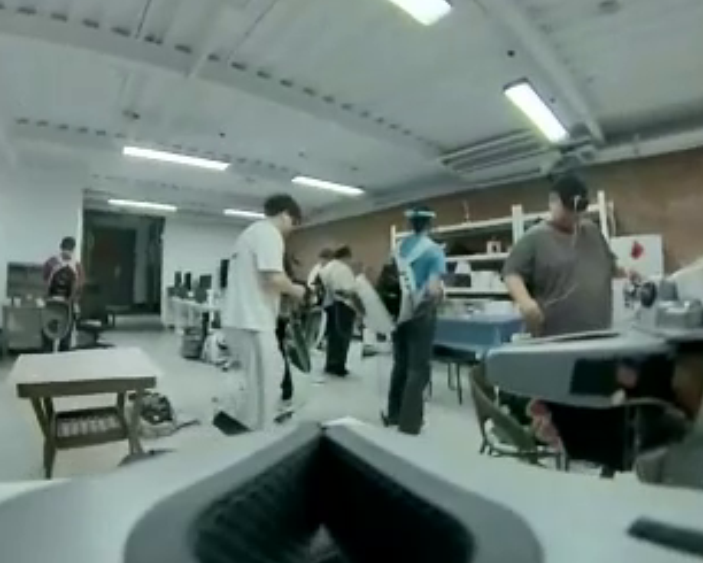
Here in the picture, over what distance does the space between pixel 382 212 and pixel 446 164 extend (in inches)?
47.59

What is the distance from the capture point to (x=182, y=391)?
3005 millimetres

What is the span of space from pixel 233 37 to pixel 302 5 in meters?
0.596

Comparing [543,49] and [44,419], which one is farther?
[543,49]

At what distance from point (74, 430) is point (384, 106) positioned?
358.4 centimetres

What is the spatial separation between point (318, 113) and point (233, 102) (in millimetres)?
861

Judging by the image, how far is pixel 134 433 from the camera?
1447 mm

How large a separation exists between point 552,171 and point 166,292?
19.347ft

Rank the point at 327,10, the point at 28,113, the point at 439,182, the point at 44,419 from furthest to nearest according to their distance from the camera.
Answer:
the point at 439,182 → the point at 28,113 → the point at 327,10 → the point at 44,419

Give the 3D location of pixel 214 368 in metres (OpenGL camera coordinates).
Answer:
(-1.610, -1.061, -3.890)

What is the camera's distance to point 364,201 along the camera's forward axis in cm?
511.8

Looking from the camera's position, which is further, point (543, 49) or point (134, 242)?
point (134, 242)

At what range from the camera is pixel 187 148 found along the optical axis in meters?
4.010

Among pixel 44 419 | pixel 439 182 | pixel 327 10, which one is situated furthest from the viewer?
pixel 439 182

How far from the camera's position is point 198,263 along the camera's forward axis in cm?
547.8

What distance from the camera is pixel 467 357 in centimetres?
290.7

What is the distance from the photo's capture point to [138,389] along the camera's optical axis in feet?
4.568

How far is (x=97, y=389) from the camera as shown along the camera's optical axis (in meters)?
1.266

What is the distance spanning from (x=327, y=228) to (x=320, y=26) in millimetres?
3688

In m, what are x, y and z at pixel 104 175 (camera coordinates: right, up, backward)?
(-3.605, 1.509, -4.195)

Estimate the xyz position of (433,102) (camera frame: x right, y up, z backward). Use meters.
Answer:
(0.833, 1.768, -3.143)

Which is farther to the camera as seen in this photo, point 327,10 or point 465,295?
point 465,295

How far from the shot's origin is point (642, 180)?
314.6 cm
